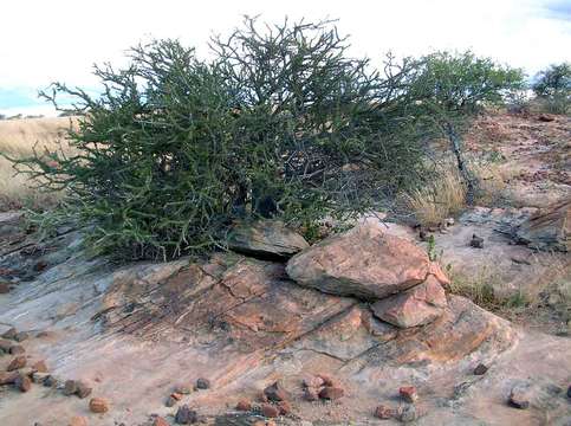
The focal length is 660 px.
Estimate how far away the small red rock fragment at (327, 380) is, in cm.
428.9
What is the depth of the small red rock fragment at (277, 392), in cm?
413.3
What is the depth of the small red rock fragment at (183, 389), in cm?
418.4
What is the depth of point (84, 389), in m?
4.17
